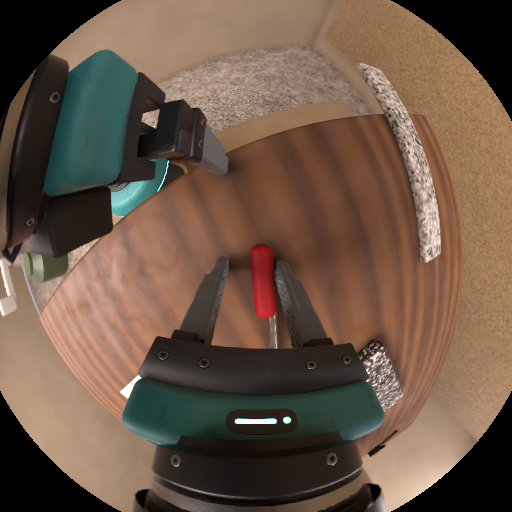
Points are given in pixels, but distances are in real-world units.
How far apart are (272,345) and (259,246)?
10.7cm

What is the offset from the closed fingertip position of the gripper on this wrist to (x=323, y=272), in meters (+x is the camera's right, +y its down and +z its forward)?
(0.076, 0.007, 0.008)

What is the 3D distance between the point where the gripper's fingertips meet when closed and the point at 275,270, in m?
0.023

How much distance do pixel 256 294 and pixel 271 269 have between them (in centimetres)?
2.7

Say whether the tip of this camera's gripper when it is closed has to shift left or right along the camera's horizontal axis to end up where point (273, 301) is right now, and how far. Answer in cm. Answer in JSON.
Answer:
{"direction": "right", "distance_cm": 2.0}

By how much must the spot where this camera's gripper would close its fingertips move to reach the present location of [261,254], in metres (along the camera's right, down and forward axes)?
(0.008, -0.011, -0.020)

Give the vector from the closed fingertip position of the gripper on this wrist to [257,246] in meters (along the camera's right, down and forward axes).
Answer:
(0.005, -0.018, -0.017)

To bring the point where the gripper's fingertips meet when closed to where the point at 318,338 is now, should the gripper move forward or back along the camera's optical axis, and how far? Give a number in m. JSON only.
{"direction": "back", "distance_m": 0.094}

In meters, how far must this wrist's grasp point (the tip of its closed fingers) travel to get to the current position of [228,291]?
0.036

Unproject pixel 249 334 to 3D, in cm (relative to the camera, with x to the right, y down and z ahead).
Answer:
(-0.7, 8.8, 18.2)

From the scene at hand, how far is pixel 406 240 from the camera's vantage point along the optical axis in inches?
7.06

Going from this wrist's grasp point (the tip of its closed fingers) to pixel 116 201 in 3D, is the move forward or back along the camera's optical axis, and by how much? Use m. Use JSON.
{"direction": "forward", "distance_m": 0.288}

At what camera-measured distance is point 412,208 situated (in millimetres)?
173

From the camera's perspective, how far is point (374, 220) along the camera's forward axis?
17.2 centimetres

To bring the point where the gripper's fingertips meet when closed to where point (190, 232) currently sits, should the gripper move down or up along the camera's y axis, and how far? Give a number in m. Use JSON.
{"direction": "up", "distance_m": 0.033}

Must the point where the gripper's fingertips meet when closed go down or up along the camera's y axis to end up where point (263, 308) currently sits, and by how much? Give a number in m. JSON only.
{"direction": "down", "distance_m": 0.038}

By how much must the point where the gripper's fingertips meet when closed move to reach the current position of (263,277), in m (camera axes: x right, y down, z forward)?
(0.010, 0.008, -0.017)

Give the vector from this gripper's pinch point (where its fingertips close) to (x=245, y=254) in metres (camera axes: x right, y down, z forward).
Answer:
(-0.006, -0.012, 0.000)

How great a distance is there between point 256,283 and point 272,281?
0.014 metres

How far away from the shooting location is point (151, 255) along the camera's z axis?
0.162m
